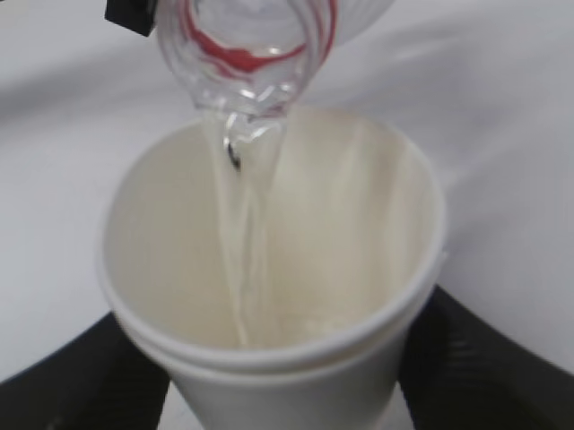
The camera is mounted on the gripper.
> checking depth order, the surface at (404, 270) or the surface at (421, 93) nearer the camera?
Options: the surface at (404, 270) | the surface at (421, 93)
the surface at (404, 270)
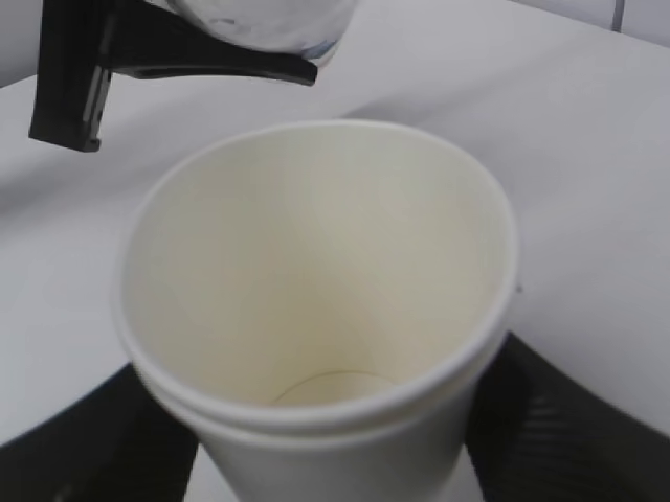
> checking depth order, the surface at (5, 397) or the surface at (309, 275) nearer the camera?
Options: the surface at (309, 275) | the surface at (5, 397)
the surface at (309, 275)
